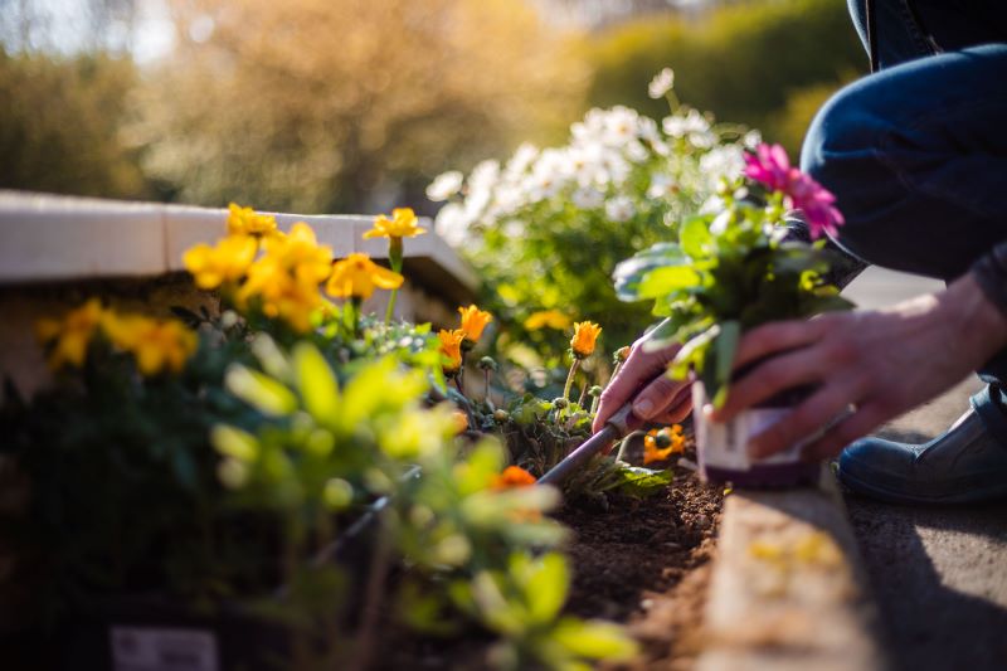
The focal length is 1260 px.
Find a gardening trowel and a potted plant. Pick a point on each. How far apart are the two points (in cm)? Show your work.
Gardening trowel: pixel (594, 445), depth ≈ 101.2 cm
Potted plant: pixel (738, 297), depth ≈ 85.9 cm
Difference across the image ≈ 14.3 cm
Depth difference = 101.2 − 85.9 = 15.3 cm
Distance = √(difference across the image² + depth difference²) = √(14.3² + 15.3²) = 20.9 cm
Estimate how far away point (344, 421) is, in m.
0.677
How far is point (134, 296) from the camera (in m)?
0.884
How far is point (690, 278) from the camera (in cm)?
86.4
